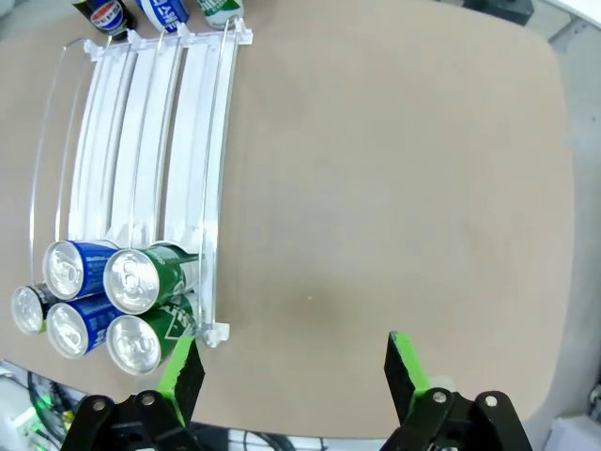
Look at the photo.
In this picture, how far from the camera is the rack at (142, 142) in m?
The rack at (142, 142) sits 0.384m from the camera.
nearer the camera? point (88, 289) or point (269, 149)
For point (88, 289) versus point (269, 149), closer to the camera is point (88, 289).
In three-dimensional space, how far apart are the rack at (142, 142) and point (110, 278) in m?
Going straight from the rack at (142, 142) to point (110, 278) covers 0.209m.
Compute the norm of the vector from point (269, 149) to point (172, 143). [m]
Point (269, 149) and point (172, 143) sit about 0.121m from each other.
